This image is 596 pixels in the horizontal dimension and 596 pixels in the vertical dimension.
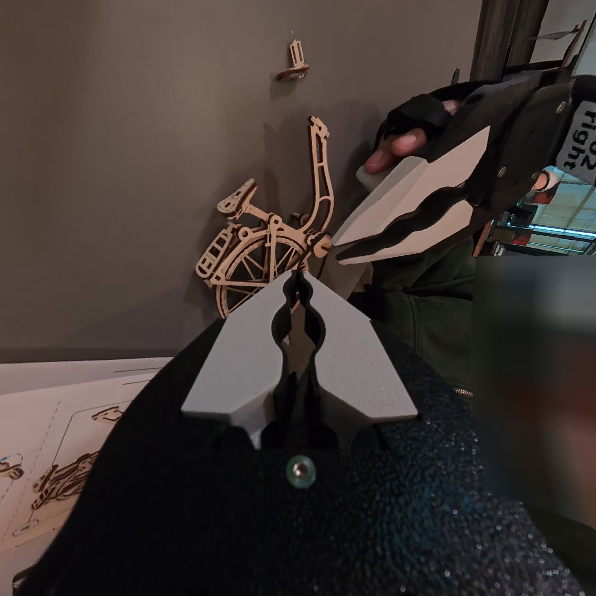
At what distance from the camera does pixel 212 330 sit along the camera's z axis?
3.56 inches

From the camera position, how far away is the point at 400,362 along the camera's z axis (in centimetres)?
7.9

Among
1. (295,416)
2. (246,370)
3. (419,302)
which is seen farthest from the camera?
(419,302)

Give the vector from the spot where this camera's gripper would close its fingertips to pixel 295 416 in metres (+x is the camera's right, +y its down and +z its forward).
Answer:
(-0.004, 0.161, 0.155)

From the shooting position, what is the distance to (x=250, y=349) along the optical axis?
8.3 cm

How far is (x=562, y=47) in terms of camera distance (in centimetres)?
342.7

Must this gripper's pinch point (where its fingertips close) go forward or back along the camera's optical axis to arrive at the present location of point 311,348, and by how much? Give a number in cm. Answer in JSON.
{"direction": "forward", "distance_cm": 12.2}

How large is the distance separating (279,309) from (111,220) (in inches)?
2.93

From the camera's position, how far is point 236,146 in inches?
5.05

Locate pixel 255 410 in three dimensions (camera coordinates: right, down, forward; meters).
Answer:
(-0.011, 0.030, 0.067)

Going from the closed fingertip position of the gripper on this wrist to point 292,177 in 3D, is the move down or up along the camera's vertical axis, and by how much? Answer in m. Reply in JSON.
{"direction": "up", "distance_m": 0.065}

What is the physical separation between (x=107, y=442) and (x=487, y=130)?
0.209 meters

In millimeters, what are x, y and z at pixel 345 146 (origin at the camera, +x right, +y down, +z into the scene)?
(38, -122, 200)

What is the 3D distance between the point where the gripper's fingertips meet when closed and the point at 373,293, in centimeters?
27.3

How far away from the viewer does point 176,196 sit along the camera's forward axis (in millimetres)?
114

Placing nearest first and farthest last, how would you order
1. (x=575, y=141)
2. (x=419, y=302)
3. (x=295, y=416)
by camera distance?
(x=575, y=141) → (x=295, y=416) → (x=419, y=302)

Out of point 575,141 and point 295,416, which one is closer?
point 575,141

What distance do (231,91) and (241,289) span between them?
98 mm

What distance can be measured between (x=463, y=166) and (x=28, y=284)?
21.0cm

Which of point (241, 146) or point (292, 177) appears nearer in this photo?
point (241, 146)

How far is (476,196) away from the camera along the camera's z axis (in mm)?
169

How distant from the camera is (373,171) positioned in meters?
0.166

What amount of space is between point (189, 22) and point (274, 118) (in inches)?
2.06

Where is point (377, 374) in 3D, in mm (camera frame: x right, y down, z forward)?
(24, 23, 75)

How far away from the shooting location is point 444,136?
5.19 inches

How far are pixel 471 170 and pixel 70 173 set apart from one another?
19.5cm

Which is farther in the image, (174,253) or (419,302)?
(419,302)
